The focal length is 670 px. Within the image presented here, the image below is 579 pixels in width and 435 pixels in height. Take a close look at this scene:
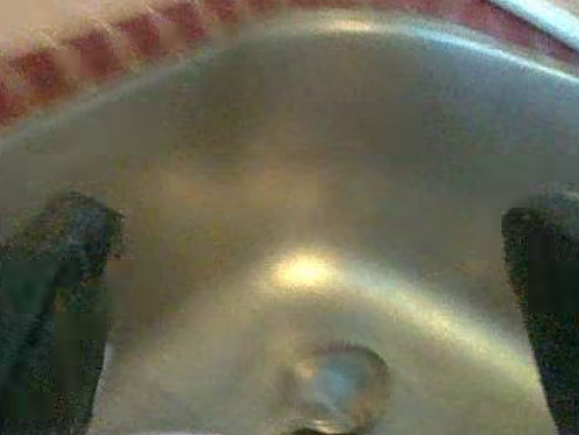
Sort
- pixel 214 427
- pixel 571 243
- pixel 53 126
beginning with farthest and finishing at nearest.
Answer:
1. pixel 214 427
2. pixel 53 126
3. pixel 571 243

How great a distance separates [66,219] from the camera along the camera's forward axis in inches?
3.36

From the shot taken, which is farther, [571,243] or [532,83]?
[532,83]

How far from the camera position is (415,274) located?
1.001ft

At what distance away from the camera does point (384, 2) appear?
25.5 centimetres

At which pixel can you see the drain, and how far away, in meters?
(334, 386), 0.287 meters

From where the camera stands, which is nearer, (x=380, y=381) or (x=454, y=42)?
(x=454, y=42)

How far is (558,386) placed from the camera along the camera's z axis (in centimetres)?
8.7

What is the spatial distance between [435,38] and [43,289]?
21.6 cm

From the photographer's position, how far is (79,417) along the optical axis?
8.0 centimetres

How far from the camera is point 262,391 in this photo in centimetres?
28.4

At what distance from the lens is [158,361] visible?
0.28 m

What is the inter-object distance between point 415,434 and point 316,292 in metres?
0.07

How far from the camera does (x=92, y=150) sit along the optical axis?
0.21 m

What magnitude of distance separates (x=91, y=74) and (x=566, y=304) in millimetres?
155

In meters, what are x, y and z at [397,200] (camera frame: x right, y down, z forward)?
(0.047, -0.008, 0.292)

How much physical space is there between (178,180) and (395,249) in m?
0.11

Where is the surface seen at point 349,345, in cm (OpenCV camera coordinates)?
(2.7, 5.7, 30.2)
